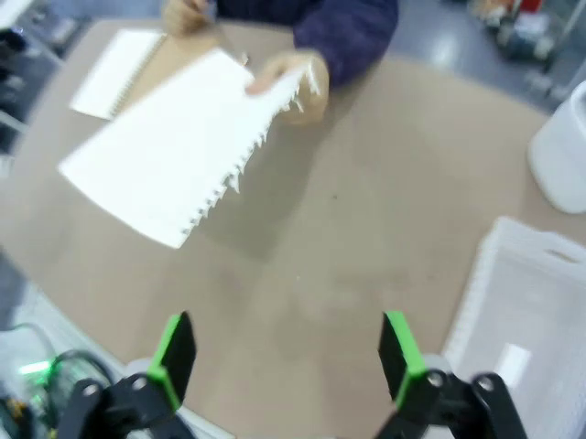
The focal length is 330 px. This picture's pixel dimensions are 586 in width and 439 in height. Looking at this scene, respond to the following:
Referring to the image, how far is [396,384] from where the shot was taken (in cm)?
10.5

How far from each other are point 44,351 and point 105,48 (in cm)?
73.0

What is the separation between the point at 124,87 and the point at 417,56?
4.631 feet

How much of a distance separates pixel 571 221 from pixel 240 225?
1.514 feet

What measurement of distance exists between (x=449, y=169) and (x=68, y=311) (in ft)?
2.060

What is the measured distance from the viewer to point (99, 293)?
1.499 feet

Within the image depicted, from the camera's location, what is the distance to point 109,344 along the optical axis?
0.437 meters

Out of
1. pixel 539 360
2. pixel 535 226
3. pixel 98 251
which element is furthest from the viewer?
pixel 98 251

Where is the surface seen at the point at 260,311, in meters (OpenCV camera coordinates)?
(-0.040, 0.103, 0.403)

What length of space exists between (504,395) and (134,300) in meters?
0.473

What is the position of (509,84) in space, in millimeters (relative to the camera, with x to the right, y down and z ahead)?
(1074, -714, 1292)

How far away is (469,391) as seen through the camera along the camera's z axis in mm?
83

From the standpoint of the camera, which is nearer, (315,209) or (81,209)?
(315,209)

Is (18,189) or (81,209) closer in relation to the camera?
(81,209)

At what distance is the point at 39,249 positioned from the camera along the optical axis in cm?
50.5

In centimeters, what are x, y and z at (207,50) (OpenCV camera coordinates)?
(-15.0, -31.2, 51.4)

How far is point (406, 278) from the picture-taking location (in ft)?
1.237

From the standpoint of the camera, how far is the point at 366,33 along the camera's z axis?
39.8 cm

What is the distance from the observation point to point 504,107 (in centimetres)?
39.7

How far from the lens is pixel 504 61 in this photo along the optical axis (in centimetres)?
132.1

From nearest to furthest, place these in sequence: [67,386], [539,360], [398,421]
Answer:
[398,421], [539,360], [67,386]

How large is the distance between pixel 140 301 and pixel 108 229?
0.437 feet

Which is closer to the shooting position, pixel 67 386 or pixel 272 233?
pixel 272 233
